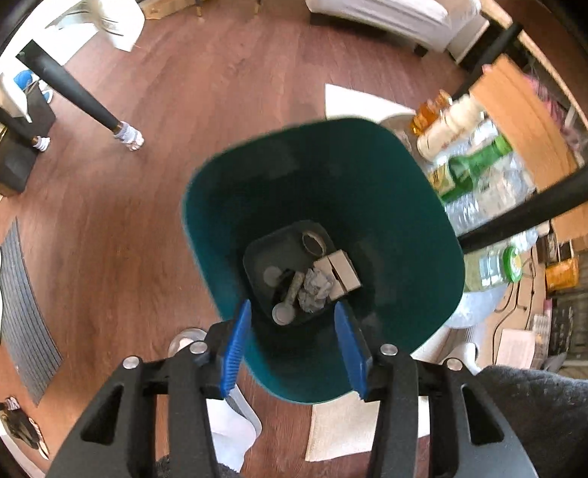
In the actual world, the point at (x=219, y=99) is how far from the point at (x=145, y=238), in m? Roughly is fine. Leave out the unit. 0.41
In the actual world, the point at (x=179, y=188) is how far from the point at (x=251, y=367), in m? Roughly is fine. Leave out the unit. 0.43
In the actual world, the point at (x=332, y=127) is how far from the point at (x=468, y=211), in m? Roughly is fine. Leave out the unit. 0.26
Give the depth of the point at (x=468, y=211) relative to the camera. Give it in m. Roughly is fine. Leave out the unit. 0.29
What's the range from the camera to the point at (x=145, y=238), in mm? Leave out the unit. 422
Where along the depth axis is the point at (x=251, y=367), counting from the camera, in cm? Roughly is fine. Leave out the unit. 14
